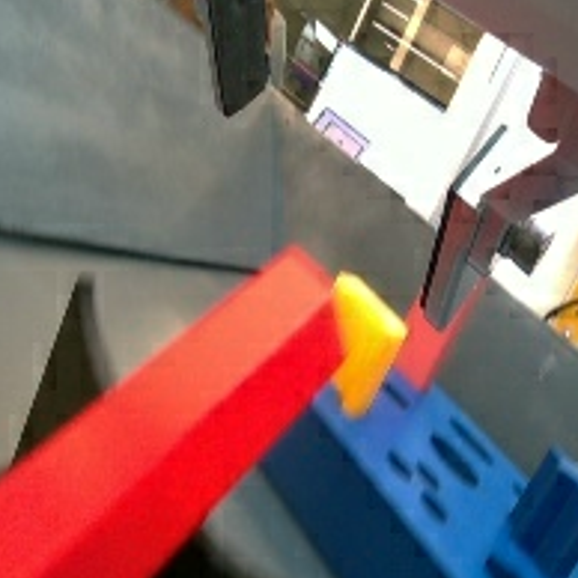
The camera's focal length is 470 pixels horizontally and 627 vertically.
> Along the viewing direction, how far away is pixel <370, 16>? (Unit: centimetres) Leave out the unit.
300.2
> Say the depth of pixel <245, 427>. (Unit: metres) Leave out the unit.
0.138
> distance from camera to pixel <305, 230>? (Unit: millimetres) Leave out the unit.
616
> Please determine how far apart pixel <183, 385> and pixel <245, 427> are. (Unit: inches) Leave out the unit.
0.8
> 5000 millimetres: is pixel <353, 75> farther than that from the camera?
no
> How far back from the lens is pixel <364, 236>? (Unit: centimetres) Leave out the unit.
58.3
